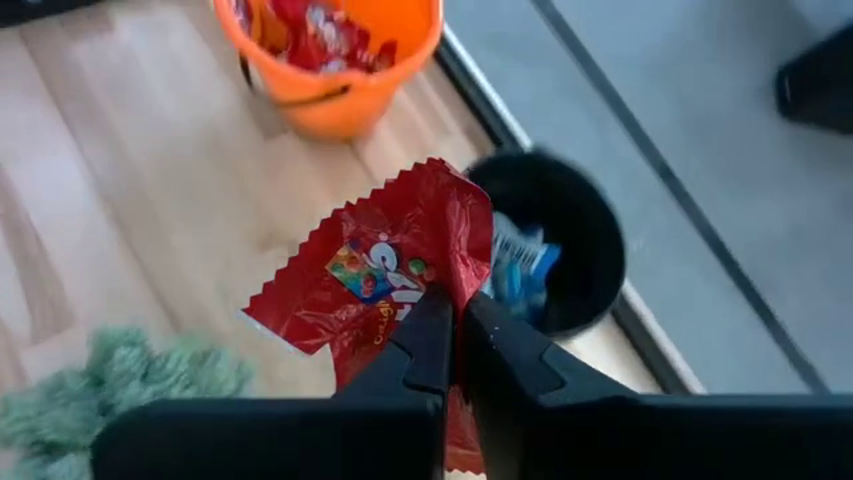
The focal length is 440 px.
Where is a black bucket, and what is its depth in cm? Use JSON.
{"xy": [543, 194], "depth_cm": 37.3}
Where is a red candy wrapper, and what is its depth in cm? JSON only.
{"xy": [404, 240], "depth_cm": 11.6}
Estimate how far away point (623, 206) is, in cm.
150.5
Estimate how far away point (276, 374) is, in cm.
35.9
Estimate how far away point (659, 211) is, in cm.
153.4
